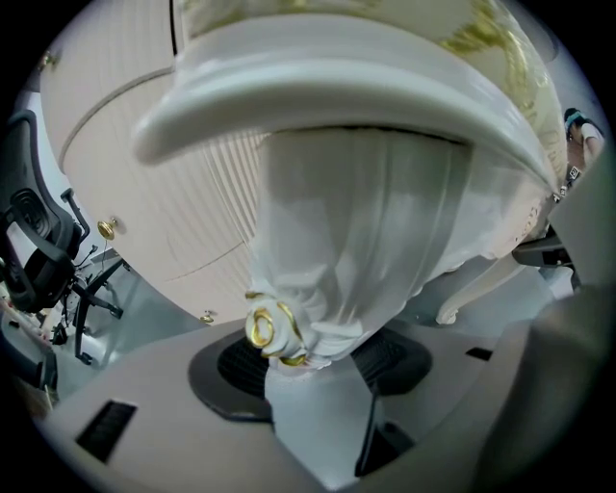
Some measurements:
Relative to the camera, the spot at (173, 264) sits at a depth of 0.14 m.
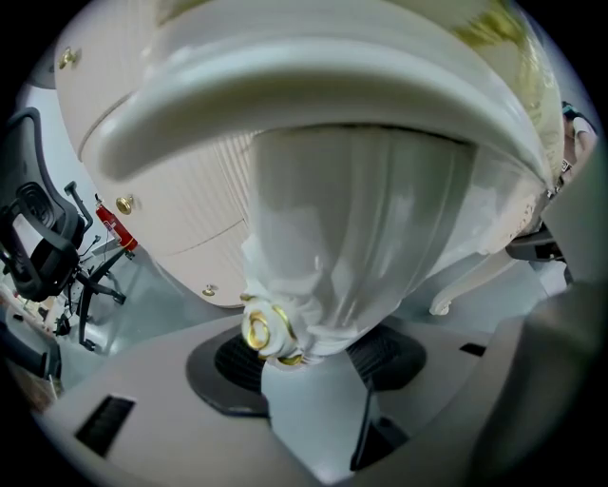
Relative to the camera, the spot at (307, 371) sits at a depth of 0.24 m.
